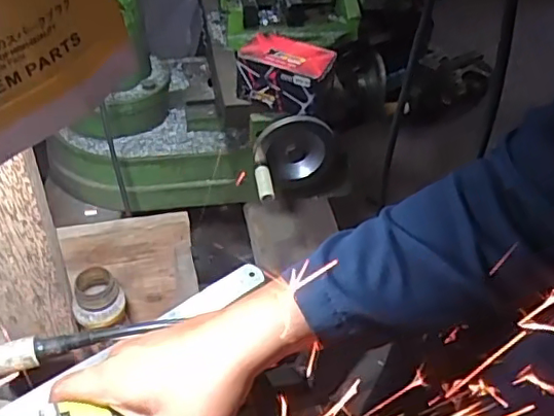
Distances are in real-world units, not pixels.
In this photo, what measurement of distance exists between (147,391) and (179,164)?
49.4 centimetres

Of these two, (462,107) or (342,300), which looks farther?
(462,107)

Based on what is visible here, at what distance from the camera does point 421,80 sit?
1.605 m

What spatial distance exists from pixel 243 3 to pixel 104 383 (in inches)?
23.27

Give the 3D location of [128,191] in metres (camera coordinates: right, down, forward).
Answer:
(-0.206, -0.024, 0.821)

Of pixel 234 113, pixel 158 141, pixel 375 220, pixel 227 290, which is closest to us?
pixel 375 220

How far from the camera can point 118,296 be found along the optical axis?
578 millimetres

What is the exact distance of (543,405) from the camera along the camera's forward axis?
0.457 metres

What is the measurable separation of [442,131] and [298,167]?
94.9 cm

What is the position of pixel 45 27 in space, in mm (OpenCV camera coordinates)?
(-69, -53, 172)

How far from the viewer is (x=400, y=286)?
0.394 meters

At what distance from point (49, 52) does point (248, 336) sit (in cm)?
23.8

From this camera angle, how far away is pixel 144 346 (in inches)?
15.25

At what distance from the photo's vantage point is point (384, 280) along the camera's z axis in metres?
0.390

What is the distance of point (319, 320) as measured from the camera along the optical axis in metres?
0.380

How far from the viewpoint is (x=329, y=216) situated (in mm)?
875

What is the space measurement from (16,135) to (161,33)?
1.214 m

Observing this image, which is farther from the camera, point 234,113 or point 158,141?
point 158,141

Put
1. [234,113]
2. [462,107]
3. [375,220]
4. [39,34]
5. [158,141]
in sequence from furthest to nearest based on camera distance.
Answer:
[462,107]
[158,141]
[234,113]
[375,220]
[39,34]

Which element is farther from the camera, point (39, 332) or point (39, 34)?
point (39, 332)

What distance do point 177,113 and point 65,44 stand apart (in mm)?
703

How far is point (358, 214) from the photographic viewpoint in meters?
1.316

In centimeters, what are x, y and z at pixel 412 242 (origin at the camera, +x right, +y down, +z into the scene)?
(8.8, 2.2, 40.2)
